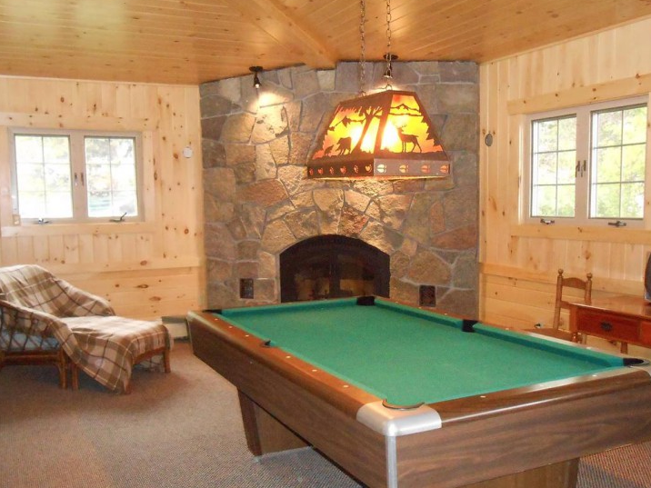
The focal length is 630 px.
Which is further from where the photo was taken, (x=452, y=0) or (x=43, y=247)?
(x=43, y=247)

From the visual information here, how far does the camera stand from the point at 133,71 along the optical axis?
17.6 ft

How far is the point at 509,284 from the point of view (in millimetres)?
5085

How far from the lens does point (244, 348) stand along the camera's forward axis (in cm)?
262

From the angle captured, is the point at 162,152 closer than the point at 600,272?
No

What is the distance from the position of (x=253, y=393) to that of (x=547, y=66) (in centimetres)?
343

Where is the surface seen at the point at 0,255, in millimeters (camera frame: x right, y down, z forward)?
(-2830, 104, 5439)

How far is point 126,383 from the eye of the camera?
4.50 metres

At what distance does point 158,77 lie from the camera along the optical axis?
563 cm

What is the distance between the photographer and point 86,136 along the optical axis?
19.0 feet

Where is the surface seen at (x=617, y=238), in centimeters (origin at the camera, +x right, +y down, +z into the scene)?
(196, -4, 419)

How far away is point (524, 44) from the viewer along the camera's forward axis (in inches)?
182

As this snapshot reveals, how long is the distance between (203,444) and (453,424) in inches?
86.8

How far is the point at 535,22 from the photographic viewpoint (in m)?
4.03

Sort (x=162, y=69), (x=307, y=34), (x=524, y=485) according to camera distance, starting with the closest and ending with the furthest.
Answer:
(x=524, y=485), (x=307, y=34), (x=162, y=69)

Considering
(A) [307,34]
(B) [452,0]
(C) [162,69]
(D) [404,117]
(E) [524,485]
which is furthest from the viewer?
(C) [162,69]

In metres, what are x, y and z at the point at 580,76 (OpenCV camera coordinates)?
(1.78, -1.17, 4.40)

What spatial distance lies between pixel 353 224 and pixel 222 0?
7.97 feet

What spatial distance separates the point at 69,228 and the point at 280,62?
7.90 ft

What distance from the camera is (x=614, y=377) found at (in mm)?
2068

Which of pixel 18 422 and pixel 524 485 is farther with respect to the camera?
pixel 18 422

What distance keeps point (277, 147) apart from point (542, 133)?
220 cm

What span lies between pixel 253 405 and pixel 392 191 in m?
2.56
